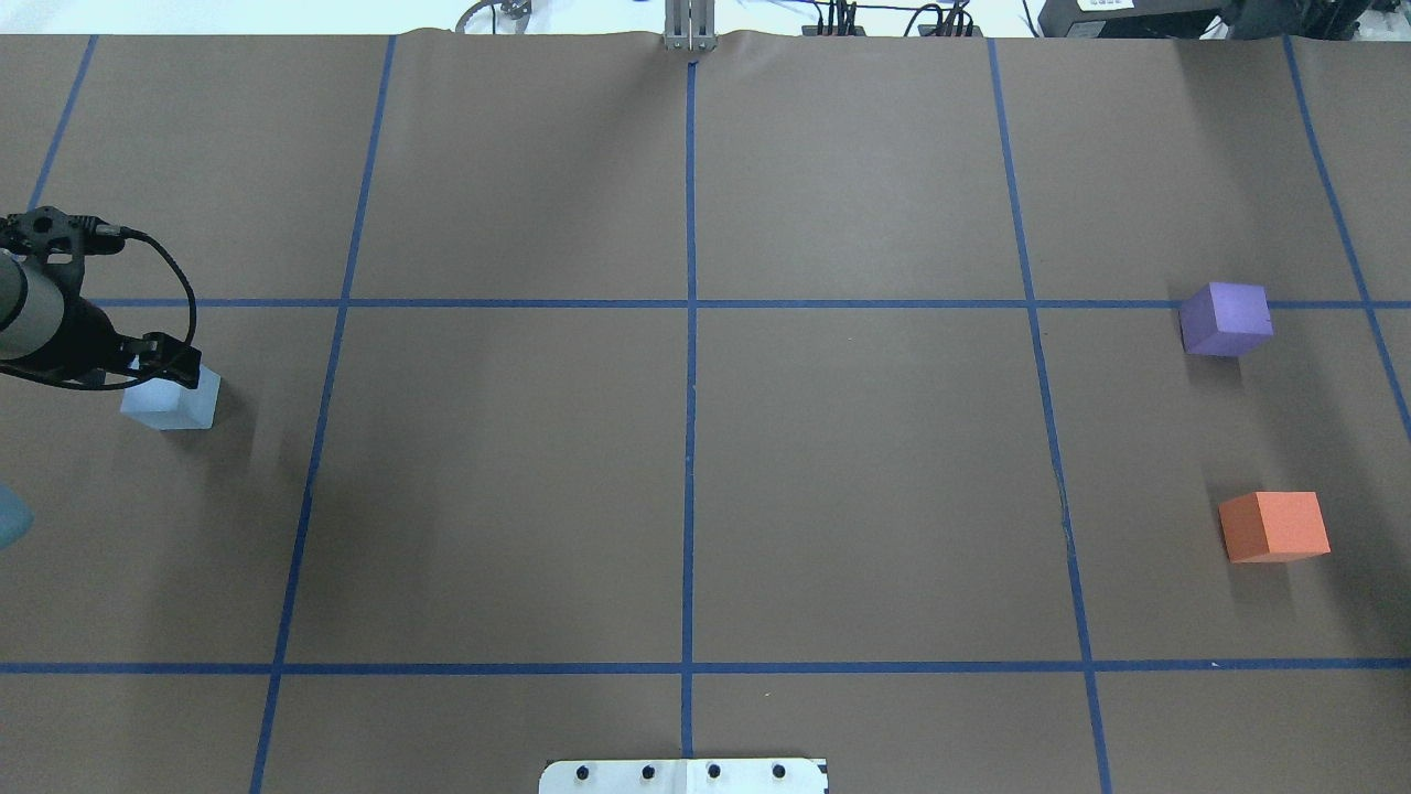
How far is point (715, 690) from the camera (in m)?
0.753
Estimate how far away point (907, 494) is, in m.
0.822
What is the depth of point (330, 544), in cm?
79.6
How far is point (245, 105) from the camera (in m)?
0.991
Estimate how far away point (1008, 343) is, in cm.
88.9
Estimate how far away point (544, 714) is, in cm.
74.1
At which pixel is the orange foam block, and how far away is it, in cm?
(1259, 528), 76.7 cm
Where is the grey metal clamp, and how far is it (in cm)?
(518, 11), 118.5 cm
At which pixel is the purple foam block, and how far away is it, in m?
(1231, 320), 0.832 m
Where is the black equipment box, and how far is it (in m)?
(1196, 20), 1.154 m
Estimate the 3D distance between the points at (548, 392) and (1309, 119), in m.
1.041
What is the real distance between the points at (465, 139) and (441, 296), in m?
0.224
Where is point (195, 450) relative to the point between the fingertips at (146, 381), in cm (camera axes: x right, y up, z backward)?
0.9, -7.3, -6.1
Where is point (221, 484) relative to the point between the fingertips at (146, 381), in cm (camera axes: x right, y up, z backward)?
4.1, -10.9, -5.3
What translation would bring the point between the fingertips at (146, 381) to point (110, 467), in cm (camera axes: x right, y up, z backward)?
-7.9, -9.1, -5.7
